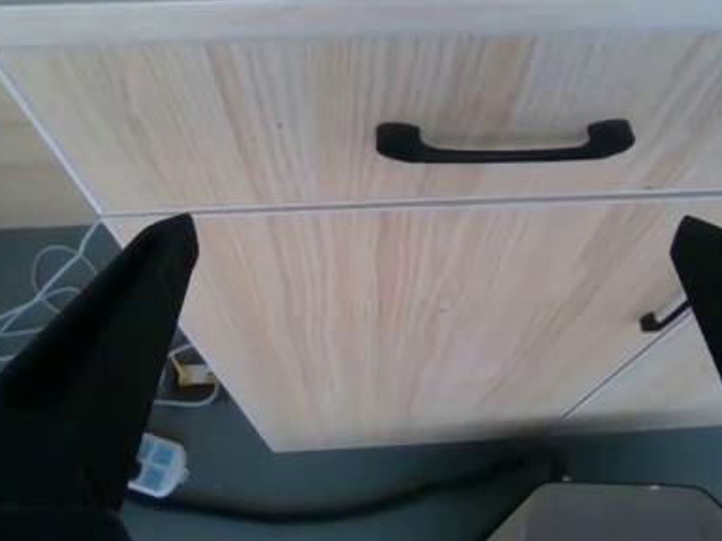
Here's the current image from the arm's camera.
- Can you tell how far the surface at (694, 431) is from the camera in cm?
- 99.6 cm
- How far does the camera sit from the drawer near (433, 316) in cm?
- 50.8 cm
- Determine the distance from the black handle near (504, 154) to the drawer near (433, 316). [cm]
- 23.5 cm
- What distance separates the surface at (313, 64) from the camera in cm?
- 25.8 cm
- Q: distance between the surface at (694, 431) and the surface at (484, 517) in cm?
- 37.8 cm
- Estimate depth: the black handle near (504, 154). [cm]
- 29.3 cm
